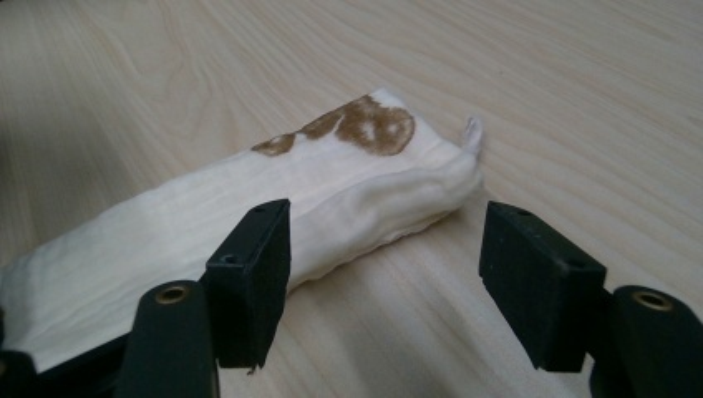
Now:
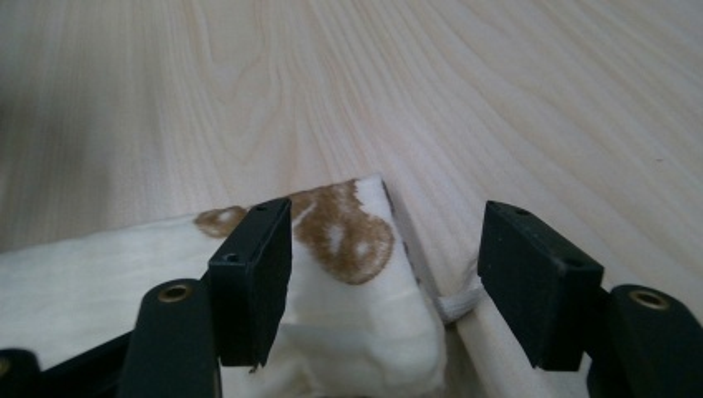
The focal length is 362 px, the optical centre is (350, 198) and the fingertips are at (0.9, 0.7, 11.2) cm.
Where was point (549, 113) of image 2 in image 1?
[422, 59]
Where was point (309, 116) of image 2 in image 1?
[238, 96]
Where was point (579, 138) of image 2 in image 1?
[447, 70]
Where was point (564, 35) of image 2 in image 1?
[420, 9]
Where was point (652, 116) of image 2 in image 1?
[491, 48]
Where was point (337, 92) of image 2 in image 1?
[257, 75]
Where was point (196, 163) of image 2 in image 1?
[147, 149]
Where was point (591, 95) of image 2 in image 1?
[448, 42]
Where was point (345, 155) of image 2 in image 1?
[276, 115]
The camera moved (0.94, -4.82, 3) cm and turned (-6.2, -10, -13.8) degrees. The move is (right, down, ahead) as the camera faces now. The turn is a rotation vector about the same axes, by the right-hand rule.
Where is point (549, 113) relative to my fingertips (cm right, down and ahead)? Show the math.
In image 1: (422, 59)
Lens distortion: small
Corrected for the turn = (422, 59) rotated by (6.2, 10, 13.8) degrees = (536, 34)
Parallax in y = 34 - 113 = -79 px
Pixels from centre = 34 - 198 = -164 px
Depth = (focal length * move down - pixels from centre * move ahead) / parallax = (362 * (-4.82) - (-164) * 3) / (-79) = (-1744.84 - (-492)) / (-79) = -1252.84 / (-79) = 15.9 cm
Right of the camera = (x - centre x) * depth / focal length = (549 - 350) * 15.9 / 362 = 8.7 cm
Down from the camera = (y - centre y) * depth / focal length = (113 - 198) * 15.9 / 362 = -3.7 cm
Offset = (right, down, depth) - fingertips = (8.7, -3.7, 15.9) - (0.9, 0.7, 11.2) = (7.8, -4.4, 4.7) cm
Between the fingers? no
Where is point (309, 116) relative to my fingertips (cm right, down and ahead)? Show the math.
In image 1: (238, 96)
Lens distortion: small
Corrected for the turn = (238, 96) rotated by (6.2, 10, 13.8) degrees = (333, 40)
Parallax in y = 40 - 116 = -76 px
Pixels from centre = 40 - 198 = -158 px
Depth = (focal length * move down - pixels from centre * move ahead) / parallax = (362 * (-4.82) - (-158) * 3) / (-76) = (-1744.84 - (-474)) / (-76) = -1270.84 / (-76) = 16.7 cm
Right of the camera = (x - centre x) * depth / focal length = (309 - 350) * 16.7 / 362 = -1.9 cm
Down from the camera = (y - centre y) * depth / focal length = (116 - 198) * 16.7 / 362 = -3.8 cm
Offset = (right, down, depth) - fingertips = (-1.9, -3.8, 16.7) - (0.9, 0.7, 11.2) = (-2.8, -4.5, 5.5) cm
Between the fingers? no
